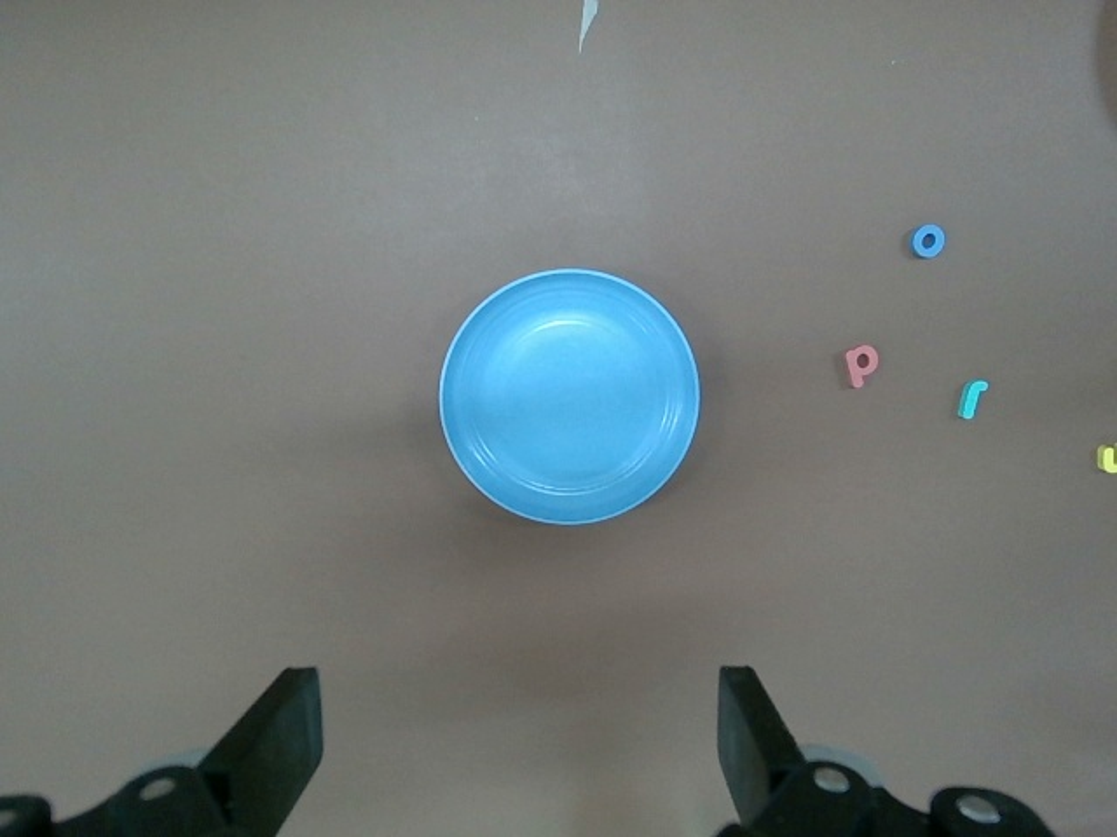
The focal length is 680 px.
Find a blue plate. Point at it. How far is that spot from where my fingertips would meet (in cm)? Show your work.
Where the fingertips would meet: at (521, 681), depth: about 16.4 cm
Blue plate: at (568, 400), depth: about 53.2 cm
Forward = object depth - fingertip depth = 53.2 - 16.4 = 36.8 cm
Right of the fingertips: about 1.4 cm
Down from the fingertips: about -8.3 cm
Total distance = sqrt(forward^2 + right^2 + down^2) = sqrt(36.8^2 + 1.4^2 + (-8.3)^2) = 37.8 cm
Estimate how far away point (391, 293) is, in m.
0.513
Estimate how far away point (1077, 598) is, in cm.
60.5
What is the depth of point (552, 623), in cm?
58.1
